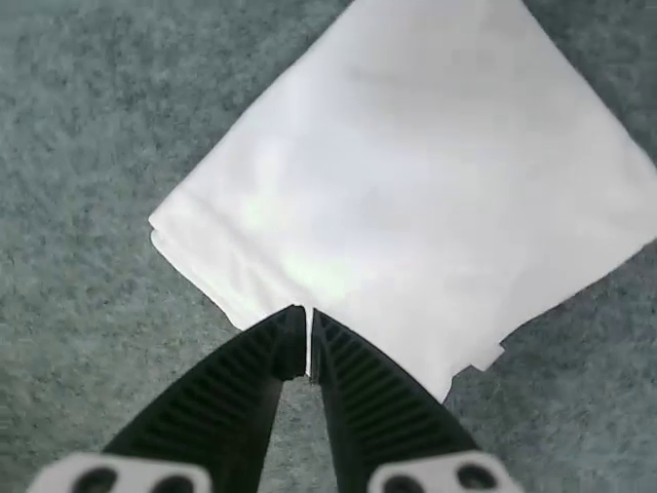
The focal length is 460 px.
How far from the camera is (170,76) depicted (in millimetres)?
197

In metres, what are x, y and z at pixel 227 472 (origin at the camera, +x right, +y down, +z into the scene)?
(-0.019, 0.038, 0.078)

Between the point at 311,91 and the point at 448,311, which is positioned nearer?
the point at 311,91

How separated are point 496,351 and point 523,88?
121 millimetres

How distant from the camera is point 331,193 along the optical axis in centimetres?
20.6

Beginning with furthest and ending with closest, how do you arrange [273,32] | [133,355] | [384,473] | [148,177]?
1. [133,355]
2. [148,177]
3. [273,32]
4. [384,473]

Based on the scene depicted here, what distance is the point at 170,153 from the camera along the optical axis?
8.14 inches

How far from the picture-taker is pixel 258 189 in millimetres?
207

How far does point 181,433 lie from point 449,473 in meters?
0.047

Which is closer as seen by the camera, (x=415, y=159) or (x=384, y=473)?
(x=384, y=473)

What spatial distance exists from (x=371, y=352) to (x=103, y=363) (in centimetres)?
18.5

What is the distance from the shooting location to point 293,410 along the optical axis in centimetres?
24.4

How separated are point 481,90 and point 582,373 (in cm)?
14.6

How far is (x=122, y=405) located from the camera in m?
0.248

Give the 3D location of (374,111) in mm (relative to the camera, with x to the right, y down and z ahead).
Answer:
(15, -57, 196)

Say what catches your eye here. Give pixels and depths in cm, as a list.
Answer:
- white shirt (411, 185): 20.3 cm

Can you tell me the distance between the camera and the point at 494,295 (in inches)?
8.38

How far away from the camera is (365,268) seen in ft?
0.702
